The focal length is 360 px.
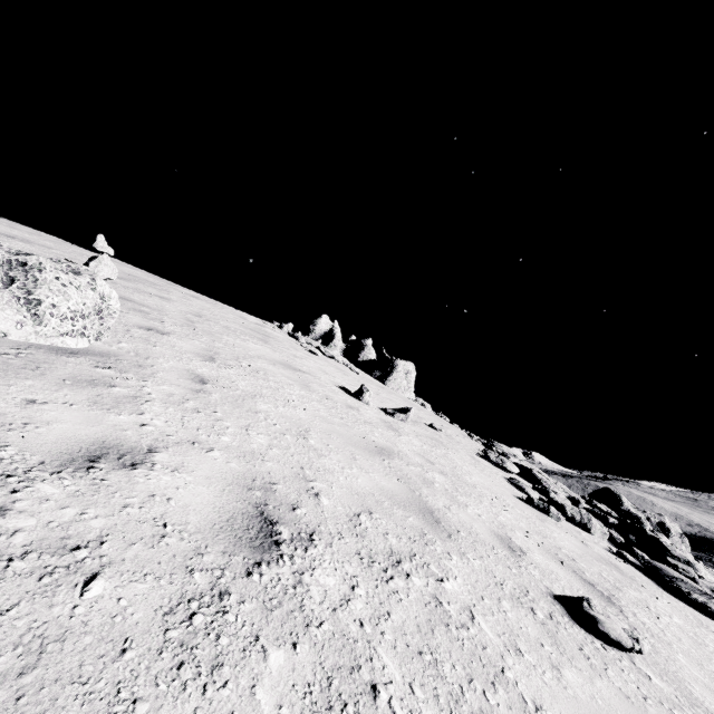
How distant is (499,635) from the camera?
225 cm

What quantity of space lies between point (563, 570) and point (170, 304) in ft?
32.3

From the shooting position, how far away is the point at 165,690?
114 cm

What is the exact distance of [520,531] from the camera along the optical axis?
497 centimetres

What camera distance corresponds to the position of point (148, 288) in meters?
10.1

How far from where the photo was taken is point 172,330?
6.62 meters

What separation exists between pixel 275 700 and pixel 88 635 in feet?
2.21

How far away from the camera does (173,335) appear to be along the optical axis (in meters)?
6.33

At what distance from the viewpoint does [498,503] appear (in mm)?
5957

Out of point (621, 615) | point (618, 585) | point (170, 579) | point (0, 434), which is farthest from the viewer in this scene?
point (618, 585)

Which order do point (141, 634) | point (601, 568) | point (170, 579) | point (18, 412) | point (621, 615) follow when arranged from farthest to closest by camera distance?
point (601, 568) > point (621, 615) > point (18, 412) > point (170, 579) > point (141, 634)

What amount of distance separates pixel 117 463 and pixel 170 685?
1.42 meters

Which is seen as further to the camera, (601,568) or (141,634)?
(601,568)

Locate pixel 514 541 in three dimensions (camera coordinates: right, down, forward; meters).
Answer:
(1.94, 2.27, 4.38)

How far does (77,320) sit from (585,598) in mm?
5601

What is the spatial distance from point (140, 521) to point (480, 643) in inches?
79.7

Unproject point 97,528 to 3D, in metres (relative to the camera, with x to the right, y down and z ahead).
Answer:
(-1.20, 0.79, 1.65)

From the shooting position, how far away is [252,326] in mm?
13859

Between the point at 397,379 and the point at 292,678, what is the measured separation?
24.5 meters

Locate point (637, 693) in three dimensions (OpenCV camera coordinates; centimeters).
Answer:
(187, 224, 238)

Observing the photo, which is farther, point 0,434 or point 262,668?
point 0,434

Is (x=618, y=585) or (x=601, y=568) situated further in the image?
(x=601, y=568)

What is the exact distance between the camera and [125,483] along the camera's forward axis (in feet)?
6.73
